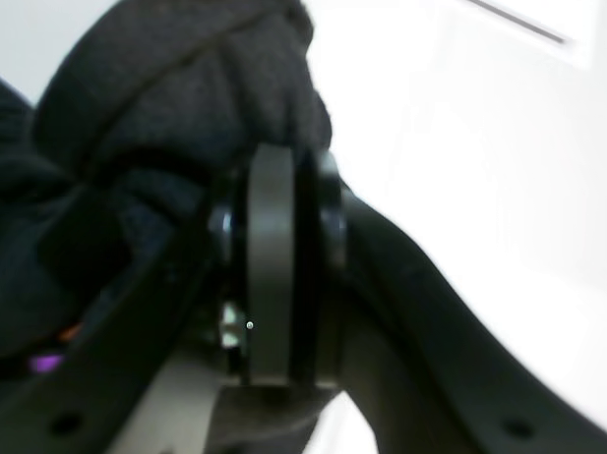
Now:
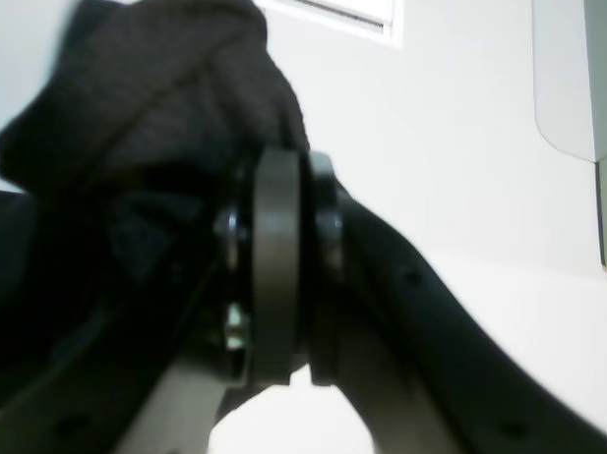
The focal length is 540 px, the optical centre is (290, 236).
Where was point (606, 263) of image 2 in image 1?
out of view
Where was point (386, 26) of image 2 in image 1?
[569, 43]
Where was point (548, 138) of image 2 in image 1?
out of view
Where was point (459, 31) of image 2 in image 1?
out of view
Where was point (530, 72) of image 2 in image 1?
out of view
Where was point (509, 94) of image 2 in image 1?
out of view
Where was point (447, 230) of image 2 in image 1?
out of view
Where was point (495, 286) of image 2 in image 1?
out of view
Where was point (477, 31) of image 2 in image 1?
out of view
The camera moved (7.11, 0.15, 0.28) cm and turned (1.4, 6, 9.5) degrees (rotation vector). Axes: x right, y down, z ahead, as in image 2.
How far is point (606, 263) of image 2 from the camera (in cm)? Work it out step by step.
In image 1: out of view, so can't triangulate
Depth by eye ≈ 41.5 cm
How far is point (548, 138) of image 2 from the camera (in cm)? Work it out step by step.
In image 1: out of view, so can't triangulate
Depth by eye ≈ 44.4 cm
